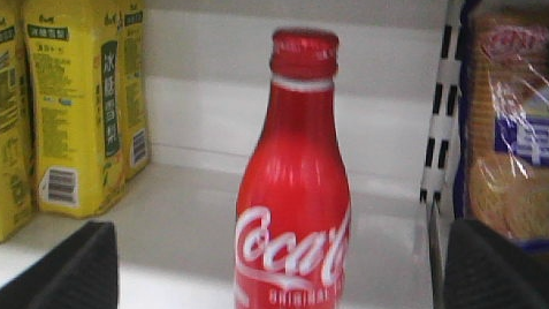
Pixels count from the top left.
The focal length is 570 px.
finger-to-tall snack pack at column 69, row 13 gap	340 mm
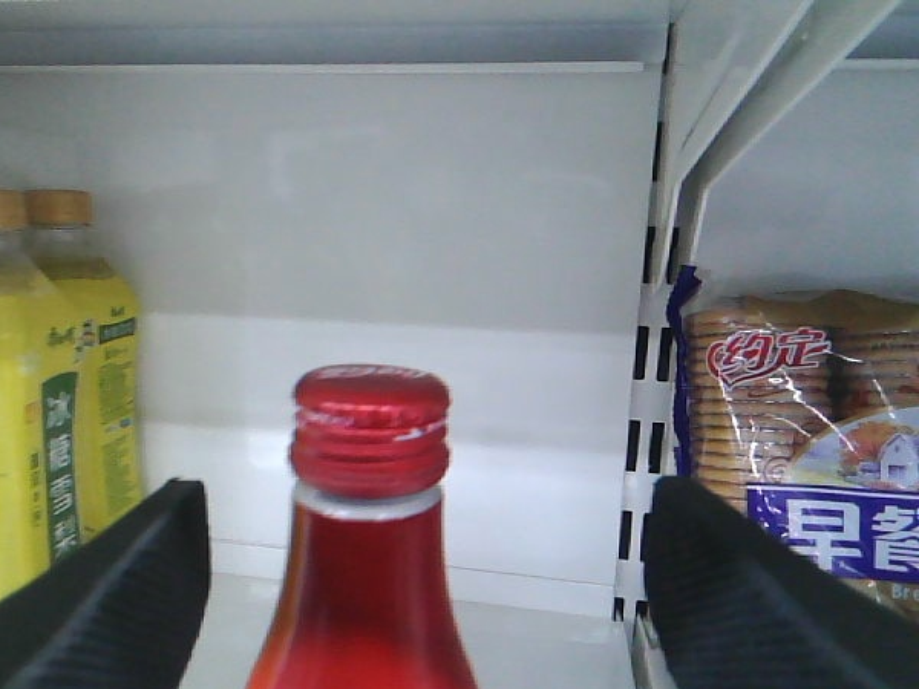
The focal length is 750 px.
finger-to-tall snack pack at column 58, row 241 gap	326 mm
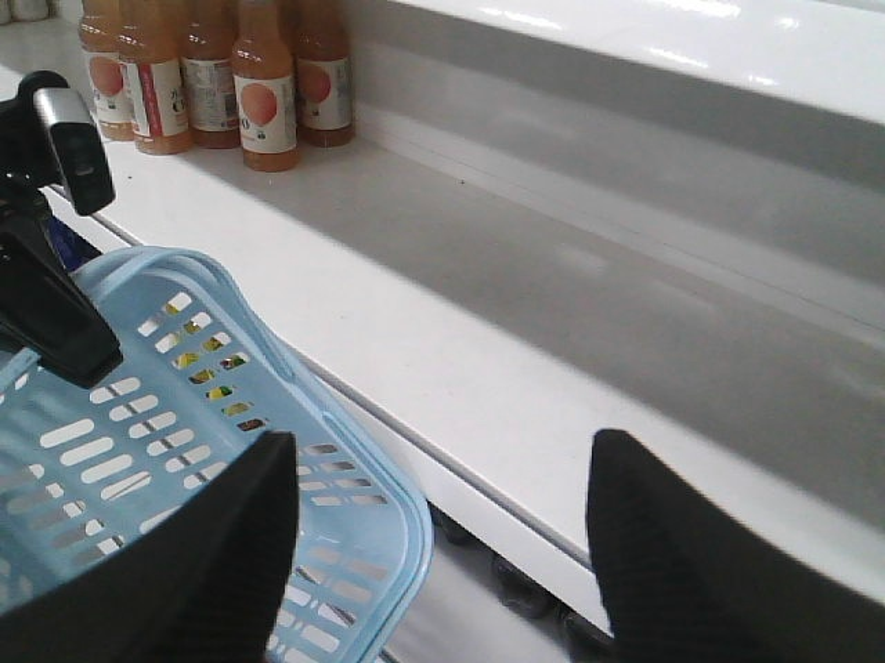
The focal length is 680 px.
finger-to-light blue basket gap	358 mm
